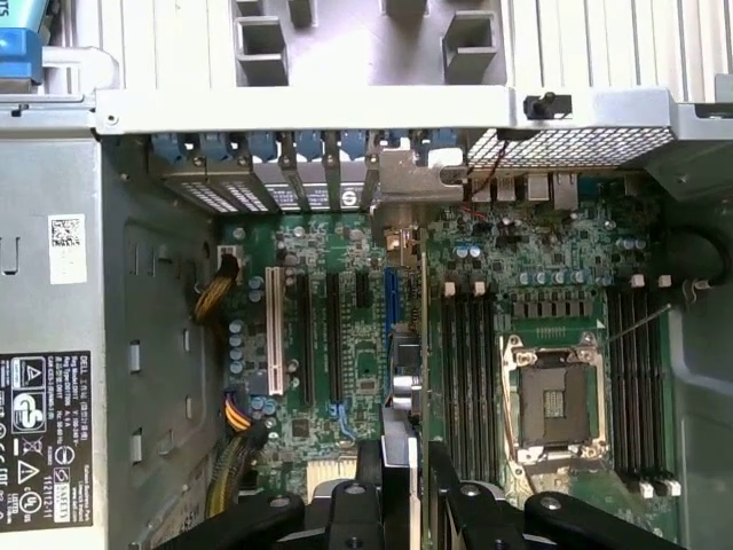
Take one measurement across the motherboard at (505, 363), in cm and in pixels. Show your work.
Physical span ≈ 32.3 cm
Edges: (224, 378), (666, 356)
Span in pixels = sqrt((666 - 224)^2 + (378 - 356)^2) = 443 px
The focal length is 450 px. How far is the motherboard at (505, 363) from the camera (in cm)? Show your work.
Distance from the camera = focal length * physical span / span in pixels = 450 * 32.3 / 443 = 32.8 cm
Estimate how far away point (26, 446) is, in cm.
16.3
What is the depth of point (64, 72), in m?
0.201
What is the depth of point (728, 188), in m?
0.248
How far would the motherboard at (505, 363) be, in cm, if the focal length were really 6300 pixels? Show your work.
Distance from the camera = focal length * physical span / span in pixels = 6300 * 32.3 / 443 = 459.3 cm
